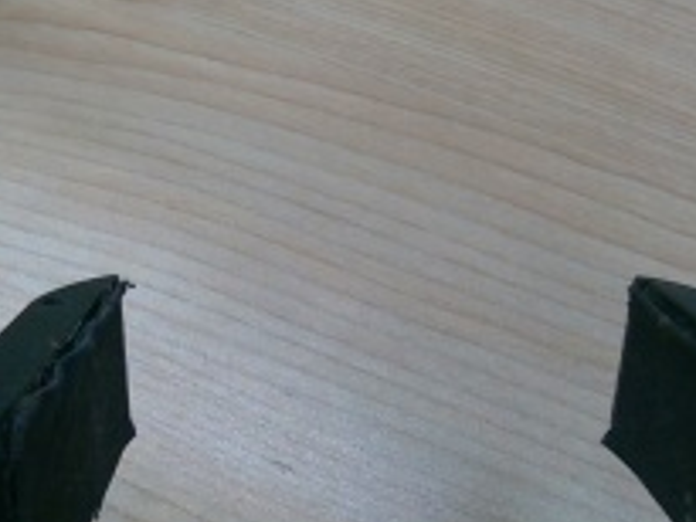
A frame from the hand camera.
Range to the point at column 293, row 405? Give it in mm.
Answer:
It's roughly 147 mm from the lens.
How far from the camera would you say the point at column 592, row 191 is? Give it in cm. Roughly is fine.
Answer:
The camera is 17 cm from the point at column 592, row 191.
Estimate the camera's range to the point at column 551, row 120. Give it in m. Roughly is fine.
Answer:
Maybe 0.18 m.
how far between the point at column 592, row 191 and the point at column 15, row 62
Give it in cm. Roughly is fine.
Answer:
About 15 cm apart.
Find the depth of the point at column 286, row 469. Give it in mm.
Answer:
Maybe 141 mm.
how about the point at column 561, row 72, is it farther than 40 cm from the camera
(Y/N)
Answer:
N
